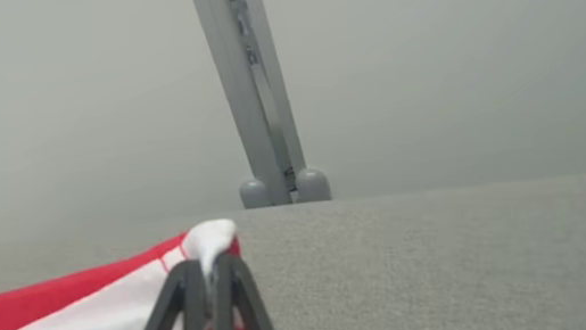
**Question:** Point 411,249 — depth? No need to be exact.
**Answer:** about 0.35 m

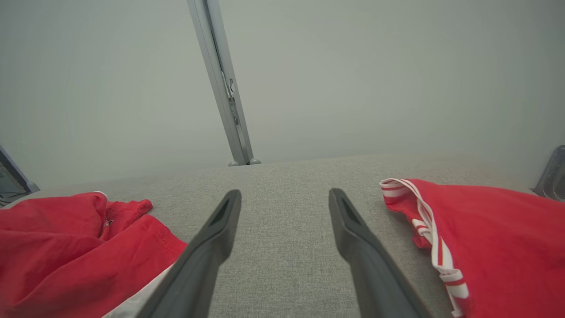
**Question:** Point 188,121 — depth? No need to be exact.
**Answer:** about 0.70 m

